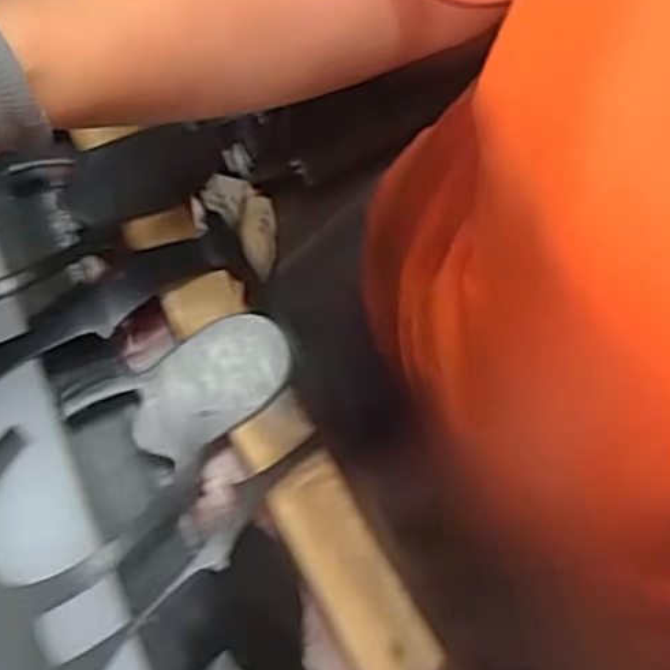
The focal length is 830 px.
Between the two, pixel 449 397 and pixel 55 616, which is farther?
pixel 449 397

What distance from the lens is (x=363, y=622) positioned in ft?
1.169

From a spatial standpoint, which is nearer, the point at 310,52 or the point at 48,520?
the point at 310,52

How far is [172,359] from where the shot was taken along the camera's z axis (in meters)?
0.377

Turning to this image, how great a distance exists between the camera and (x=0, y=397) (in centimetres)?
35.2

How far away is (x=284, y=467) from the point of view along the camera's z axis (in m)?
0.364

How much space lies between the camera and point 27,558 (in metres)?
0.337

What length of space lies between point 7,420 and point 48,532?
0.162 feet

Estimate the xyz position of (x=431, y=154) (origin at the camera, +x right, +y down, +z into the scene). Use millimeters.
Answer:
(54, -101, 466)

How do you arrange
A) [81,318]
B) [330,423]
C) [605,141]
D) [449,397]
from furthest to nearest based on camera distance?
[330,423], [449,397], [81,318], [605,141]

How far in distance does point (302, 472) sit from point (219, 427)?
0.134 ft

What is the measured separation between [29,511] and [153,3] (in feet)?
0.685

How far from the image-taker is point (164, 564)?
37.5cm

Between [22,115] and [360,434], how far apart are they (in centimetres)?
46.5

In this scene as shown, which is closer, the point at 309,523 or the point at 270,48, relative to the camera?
the point at 270,48

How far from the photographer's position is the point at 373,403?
0.670 meters

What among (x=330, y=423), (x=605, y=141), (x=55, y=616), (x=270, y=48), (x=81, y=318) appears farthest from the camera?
(x=330, y=423)

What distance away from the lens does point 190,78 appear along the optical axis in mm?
280

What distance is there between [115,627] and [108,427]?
0.297 ft

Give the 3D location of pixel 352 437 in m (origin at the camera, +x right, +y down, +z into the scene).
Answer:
(0.012, 0.078, 0.665)

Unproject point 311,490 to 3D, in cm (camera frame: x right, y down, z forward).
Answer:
(-1.1, 6.6, 37.0)

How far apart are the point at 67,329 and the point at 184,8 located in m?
0.159

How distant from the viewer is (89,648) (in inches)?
13.02
